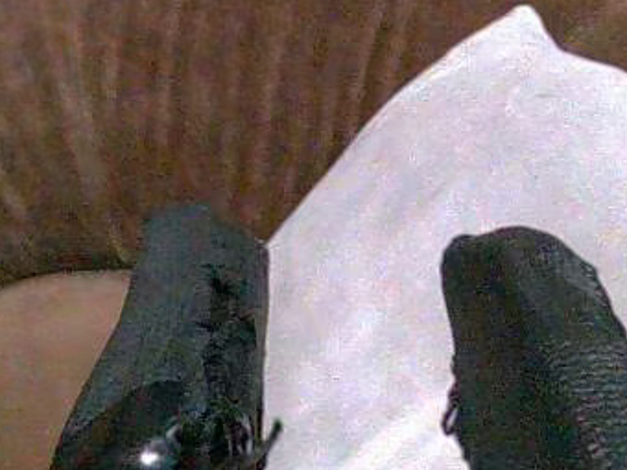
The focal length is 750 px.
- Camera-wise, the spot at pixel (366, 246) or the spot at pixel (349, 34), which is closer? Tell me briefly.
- That would be the spot at pixel (366, 246).
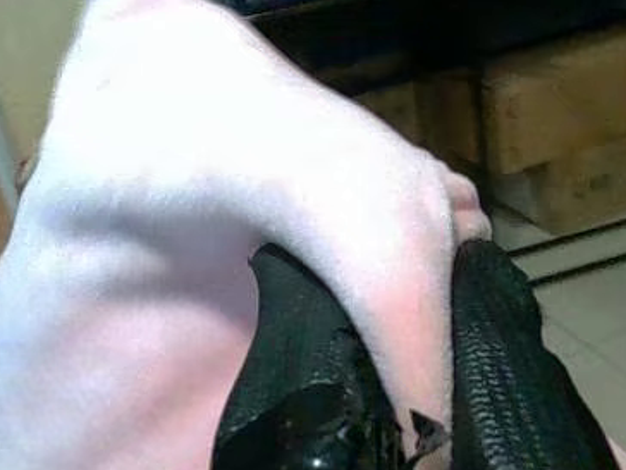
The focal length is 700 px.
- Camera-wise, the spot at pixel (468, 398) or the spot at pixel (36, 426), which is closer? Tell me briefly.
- That would be the spot at pixel (468, 398).
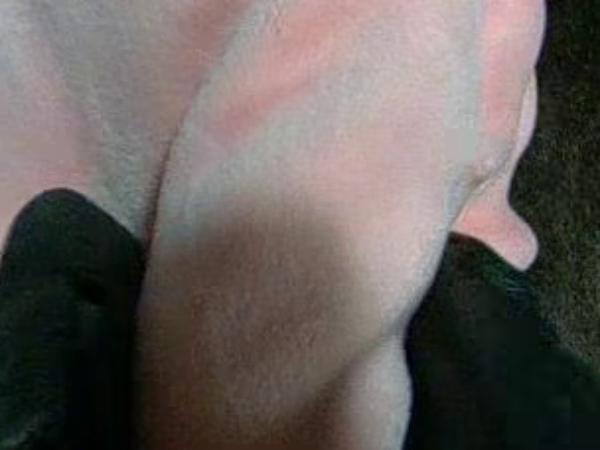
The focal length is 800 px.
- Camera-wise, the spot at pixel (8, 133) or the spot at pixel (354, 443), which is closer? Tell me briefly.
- That would be the spot at pixel (354, 443).
